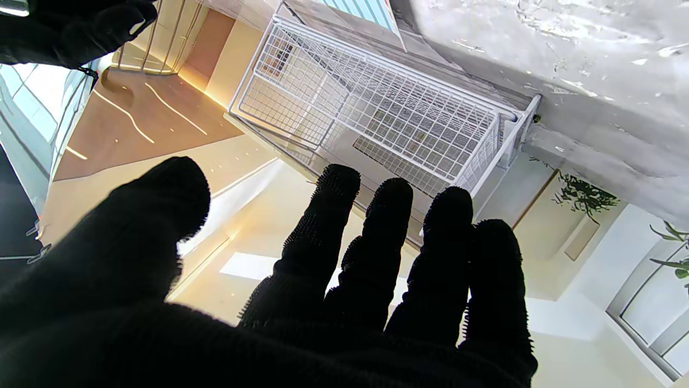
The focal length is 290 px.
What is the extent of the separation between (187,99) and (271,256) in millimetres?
603

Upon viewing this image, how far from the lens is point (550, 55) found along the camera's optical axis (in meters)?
0.199

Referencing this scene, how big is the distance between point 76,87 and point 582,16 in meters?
1.627

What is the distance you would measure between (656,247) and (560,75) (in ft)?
1.337

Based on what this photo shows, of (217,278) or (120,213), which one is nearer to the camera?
(120,213)

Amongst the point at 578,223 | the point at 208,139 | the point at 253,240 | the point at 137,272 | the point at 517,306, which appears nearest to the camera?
the point at 137,272

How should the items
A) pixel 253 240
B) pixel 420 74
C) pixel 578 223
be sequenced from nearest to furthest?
pixel 420 74, pixel 578 223, pixel 253 240

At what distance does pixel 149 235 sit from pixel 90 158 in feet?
4.345

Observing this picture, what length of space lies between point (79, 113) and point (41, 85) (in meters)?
0.721

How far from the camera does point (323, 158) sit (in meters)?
0.657

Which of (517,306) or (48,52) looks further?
(48,52)

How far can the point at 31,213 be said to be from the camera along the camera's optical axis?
1332 millimetres

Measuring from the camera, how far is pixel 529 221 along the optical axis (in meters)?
0.481

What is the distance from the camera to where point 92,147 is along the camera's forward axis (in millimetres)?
1063

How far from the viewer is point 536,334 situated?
44.5 centimetres

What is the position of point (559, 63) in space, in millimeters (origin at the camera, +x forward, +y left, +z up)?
(202, -155, 94)

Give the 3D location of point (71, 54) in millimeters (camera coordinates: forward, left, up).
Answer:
(188, 172, 95)

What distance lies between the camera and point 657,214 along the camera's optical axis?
365mm

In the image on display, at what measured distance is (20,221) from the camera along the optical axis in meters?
1.351

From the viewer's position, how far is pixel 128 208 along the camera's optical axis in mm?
68

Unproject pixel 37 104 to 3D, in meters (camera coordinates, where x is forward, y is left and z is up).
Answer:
(1.490, 1.538, 0.493)

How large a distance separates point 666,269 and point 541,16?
0.485m

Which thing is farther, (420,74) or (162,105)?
(162,105)
